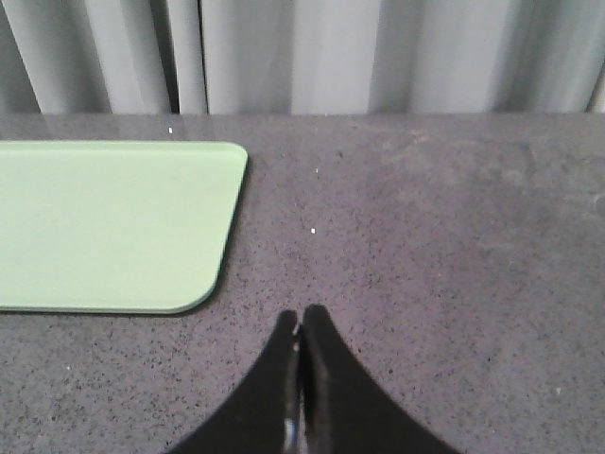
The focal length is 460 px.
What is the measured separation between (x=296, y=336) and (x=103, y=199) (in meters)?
0.456

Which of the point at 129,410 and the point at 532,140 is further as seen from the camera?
the point at 532,140

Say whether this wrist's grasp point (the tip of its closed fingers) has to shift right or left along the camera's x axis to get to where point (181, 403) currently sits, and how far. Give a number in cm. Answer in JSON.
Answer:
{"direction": "left", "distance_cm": 8.4}

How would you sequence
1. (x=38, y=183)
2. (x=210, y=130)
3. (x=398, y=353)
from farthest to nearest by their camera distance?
(x=210, y=130)
(x=38, y=183)
(x=398, y=353)

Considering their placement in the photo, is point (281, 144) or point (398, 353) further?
point (281, 144)

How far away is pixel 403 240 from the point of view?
1.465ft

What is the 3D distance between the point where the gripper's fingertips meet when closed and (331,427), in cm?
5.0

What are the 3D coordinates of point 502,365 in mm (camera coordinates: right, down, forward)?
(147, 108, 340)

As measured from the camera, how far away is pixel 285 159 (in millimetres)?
565

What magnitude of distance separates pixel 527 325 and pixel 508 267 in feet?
0.211

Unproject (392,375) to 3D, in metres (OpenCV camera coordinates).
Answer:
(0.067, 0.114, 0.336)

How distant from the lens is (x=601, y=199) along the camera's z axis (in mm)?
488

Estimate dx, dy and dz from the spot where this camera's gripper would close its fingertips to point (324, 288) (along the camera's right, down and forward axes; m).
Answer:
(0.019, 0.031, 0.284)

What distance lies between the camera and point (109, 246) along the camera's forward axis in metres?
0.443

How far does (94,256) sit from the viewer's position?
0.432 metres

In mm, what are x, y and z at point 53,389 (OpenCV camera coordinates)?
(-175, 123, 334)

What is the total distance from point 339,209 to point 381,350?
173 millimetres

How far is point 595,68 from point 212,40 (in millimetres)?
500

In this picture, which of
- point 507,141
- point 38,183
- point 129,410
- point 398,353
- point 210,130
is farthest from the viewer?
point 210,130

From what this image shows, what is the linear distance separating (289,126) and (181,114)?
159 mm

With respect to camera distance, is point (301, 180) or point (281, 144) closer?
point (301, 180)

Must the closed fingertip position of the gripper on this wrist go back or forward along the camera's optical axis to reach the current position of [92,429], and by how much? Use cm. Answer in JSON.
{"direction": "forward", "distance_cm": 19.4}

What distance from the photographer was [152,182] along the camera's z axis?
1.725 feet

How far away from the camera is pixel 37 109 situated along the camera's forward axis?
0.707m

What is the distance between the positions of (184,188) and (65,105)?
0.995ft

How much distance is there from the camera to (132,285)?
0.405 m

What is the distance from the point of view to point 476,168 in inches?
21.18
